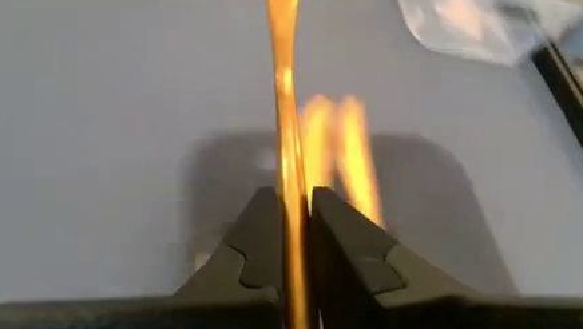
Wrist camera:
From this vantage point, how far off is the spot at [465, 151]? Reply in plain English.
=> Seen from the camera, the spot at [465, 151] lies at a depth of 35.5 cm.
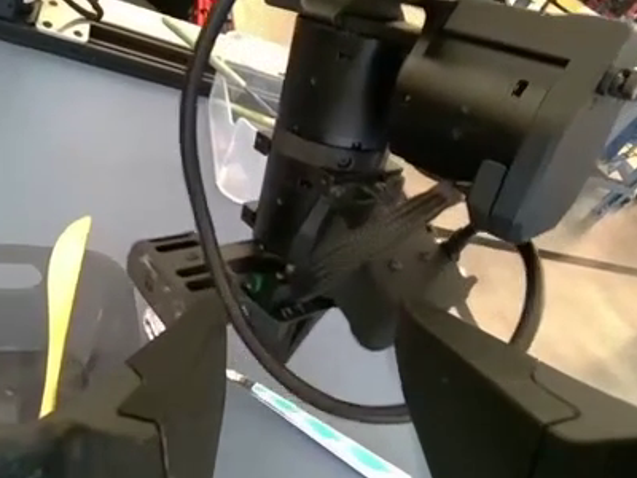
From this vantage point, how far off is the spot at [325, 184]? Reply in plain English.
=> Seen from the camera, the spot at [325, 184] lies at a depth of 22.9 cm.
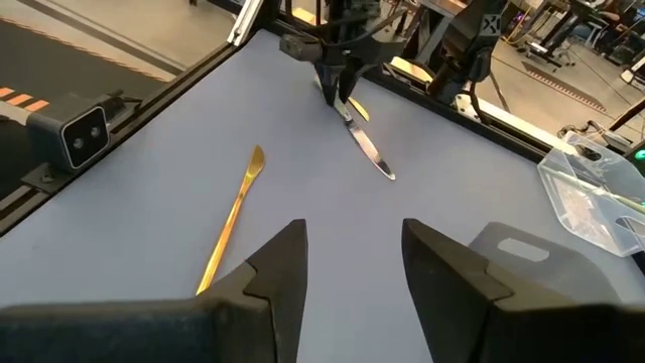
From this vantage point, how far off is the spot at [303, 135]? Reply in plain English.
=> Seen from the camera, the spot at [303, 135] lies at a depth of 42.8 cm.
